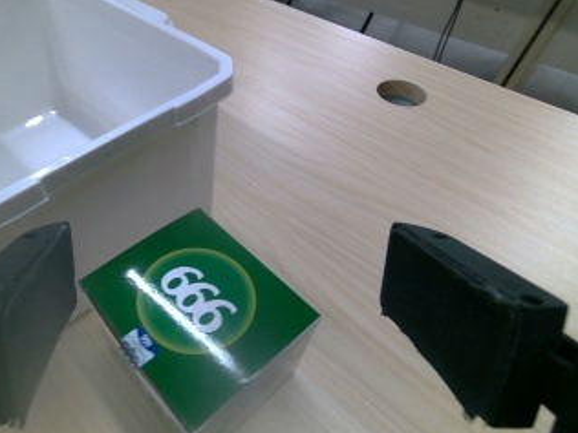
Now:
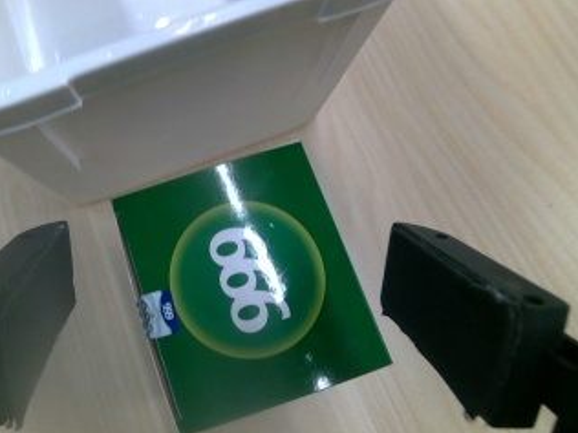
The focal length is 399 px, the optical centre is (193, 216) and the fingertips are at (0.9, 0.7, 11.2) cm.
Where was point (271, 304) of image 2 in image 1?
[220, 306]
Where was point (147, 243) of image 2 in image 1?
[114, 301]
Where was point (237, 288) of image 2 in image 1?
[192, 305]
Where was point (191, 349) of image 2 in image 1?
[172, 362]
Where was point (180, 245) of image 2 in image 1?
[139, 293]
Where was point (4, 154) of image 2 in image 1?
out of view
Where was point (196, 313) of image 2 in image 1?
[168, 332]
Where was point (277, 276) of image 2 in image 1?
[218, 288]
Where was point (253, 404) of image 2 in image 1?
[236, 383]
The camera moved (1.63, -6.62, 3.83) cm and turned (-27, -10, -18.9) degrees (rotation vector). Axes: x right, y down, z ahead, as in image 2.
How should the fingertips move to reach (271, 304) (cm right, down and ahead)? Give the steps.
Match in image 1: (220, 306)
Lens distortion: small
Without the rotation = (220, 306) rotated by (27, 10, 18.9) degrees = (292, 133)
Shift in y = 133 − 304 = -171 px
Pixels from centre = 133 − 216 = -83 px
Depth = (focal length × move down − pixels from centre × move ahead) / shift = (399 × (-6.62) − (-83) × 3.83) / (-171) = (-2641.38 − (-317.89)) / (-171) = -2323.49 / (-171) = 13.6 cm
Right of the camera = (x − centre x) × depth / focal length = (271 − 193) × 13.6 / 399 = 2.7 cm
Down from the camera = (y − centre y) × depth / focal length = (304 − 216) × 13.6 / 399 = 3.0 cm
From the fingertips = (right, down, depth) − fingertips = (2.7, 3.0, 13.6) − (0.9, 0.7, 11.2) = (1.8, 2.3, 2.4) cm
Is that point where the fingertips would close? no
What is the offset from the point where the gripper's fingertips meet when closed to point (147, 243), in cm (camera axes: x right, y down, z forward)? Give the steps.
Match in image 1: (114, 301)
Lens distortion: small
Without the rotation = (114, 301) rotated by (27, 10, 18.9) degrees = (192, 93)
Shift in y = 93 − 243 = -150 px
Pixels from centre = 93 − 216 = -123 px
Depth = (focal length × move down − pixels from centre × move ahead) / shift = (399 × (-6.62) − (-123) × 3.83) / (-150) = (-2641.38 − (-471.09)) / (-150) = -2170.29 / (-150) = 14.5 cm
Right of the camera = (x − centre x) × depth / focal length = (147 − 193) × 14.5 / 399 = -1.7 cm
Down from the camera = (y − centre y) × depth / focal length = (243 − 216) × 14.5 / 399 = 1.0 cm
From the fingertips = (right, down, depth) − fingertips = (-1.7, 1.0, 14.5) − (0.9, 0.7, 11.2) = (-2.6, 0.3, 3.3) cm
Is that point where the fingertips would close? no
